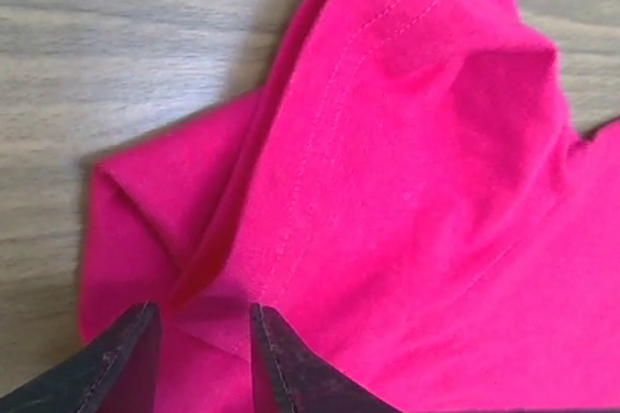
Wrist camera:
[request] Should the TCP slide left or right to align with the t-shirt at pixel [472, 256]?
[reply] right
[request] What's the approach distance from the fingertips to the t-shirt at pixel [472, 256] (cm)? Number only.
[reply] 4
